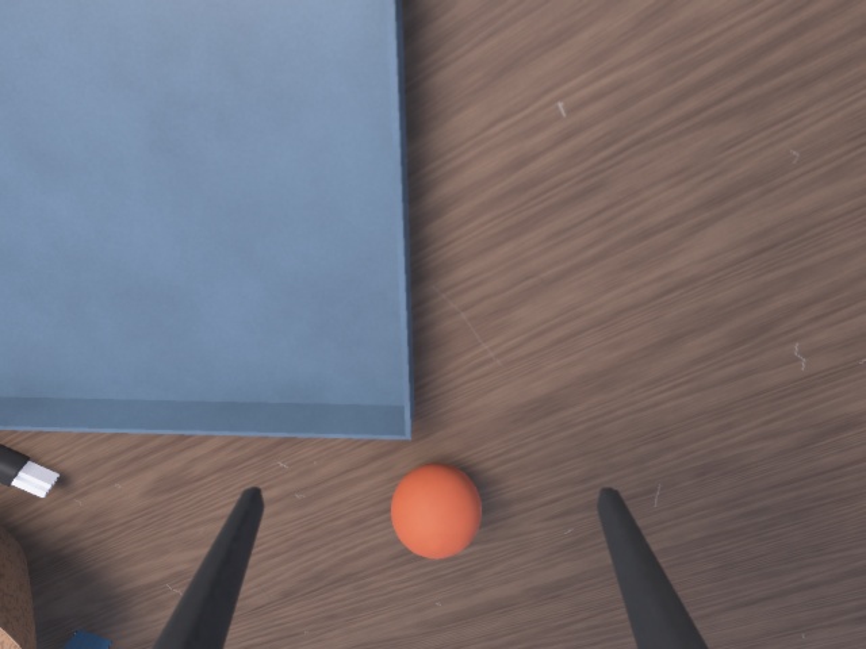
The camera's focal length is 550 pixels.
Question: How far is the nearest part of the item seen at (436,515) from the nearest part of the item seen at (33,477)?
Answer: 16.3 cm

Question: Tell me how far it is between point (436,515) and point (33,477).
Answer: 19.2 cm

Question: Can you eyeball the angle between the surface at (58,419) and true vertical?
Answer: 1°

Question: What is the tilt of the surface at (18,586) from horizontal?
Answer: 54°

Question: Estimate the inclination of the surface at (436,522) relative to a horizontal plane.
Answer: 38°

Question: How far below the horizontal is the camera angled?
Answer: 57°

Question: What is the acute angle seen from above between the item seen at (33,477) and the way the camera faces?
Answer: 55°

